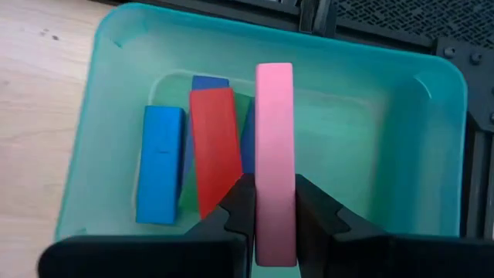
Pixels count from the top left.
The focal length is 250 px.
Stitching this image onto the left end of a panorama, would the teal tray near [417, 116] sit nearer the stitch line than the far edge?
=> Yes
With a depth crop keeping only points closer than some threshold, which of the red bar near [216, 143] or the long pink bar near [275, 147] could be kept while the other is removed?
=> The long pink bar
Suppose a cable pulls the long pink bar near [275, 147] and the red bar near [216, 143] toward the lens at the same speed. Does the long pink bar near [275, 147] arrive first?
=> Yes
Someone told to hand over the right one of the long pink bar near [275, 147] and the blue bar near [160, 164], as seen in this photo, gives the long pink bar near [275, 147]. Was that wrong?
=> No
